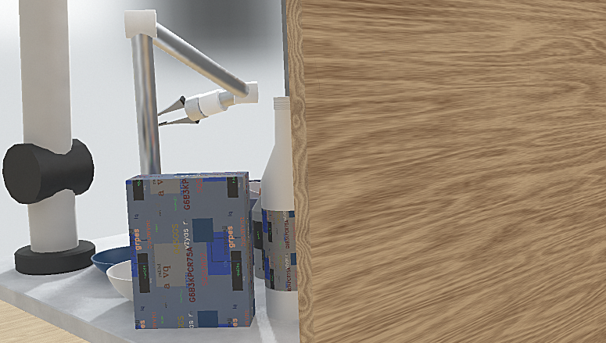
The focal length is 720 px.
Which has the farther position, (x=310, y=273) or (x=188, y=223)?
(x=188, y=223)

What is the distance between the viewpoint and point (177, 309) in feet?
3.139

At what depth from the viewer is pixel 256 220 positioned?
1.181m

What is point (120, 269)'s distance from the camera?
112.0 centimetres

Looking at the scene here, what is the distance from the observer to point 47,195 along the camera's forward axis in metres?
1.274

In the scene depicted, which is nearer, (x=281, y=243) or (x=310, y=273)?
(x=310, y=273)

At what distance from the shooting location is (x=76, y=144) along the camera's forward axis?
1.328m

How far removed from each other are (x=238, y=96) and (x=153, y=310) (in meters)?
0.982

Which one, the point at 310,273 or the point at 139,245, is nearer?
the point at 310,273

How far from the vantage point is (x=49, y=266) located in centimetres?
126.8

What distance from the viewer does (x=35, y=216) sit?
1290 mm

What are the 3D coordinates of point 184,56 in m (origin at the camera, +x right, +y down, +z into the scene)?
(-0.266, -0.257, 1.607)

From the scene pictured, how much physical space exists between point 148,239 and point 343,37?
0.433 m

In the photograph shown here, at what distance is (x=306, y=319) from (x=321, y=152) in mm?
152

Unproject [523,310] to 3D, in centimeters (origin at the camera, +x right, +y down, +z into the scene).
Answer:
(27.9, 17.6, 91.2)

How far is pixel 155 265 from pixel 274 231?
0.537 feet

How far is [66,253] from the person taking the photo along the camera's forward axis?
128.1 centimetres

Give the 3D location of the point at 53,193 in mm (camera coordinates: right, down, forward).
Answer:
(-444, 39, 1282)

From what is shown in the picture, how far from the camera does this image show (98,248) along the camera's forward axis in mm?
1478

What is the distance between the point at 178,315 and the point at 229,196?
0.175m

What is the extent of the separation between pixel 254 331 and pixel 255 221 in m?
0.280
